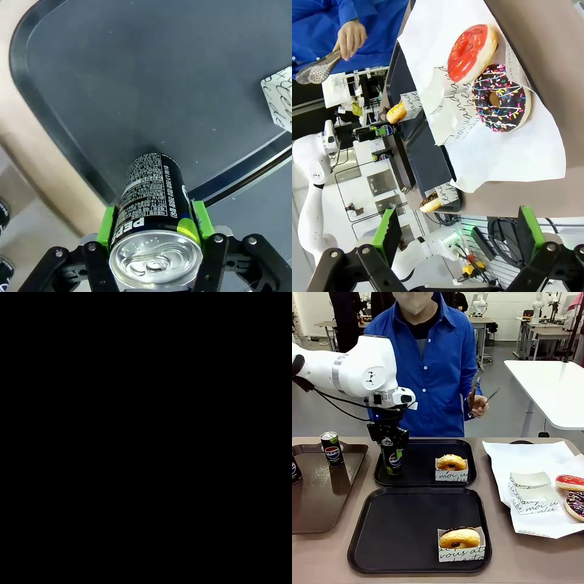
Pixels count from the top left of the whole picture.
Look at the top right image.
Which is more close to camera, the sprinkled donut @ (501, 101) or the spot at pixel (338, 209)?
That's the sprinkled donut @ (501, 101).

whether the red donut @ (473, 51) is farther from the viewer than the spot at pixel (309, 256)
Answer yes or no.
No

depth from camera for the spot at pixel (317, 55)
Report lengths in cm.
66.7 cm.

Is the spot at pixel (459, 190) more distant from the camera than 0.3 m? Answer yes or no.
Yes

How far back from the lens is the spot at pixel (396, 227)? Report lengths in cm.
The spot at pixel (396, 227) sits about 12.9 cm away.

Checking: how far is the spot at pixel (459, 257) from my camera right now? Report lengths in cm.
Depth: 94.8 cm.

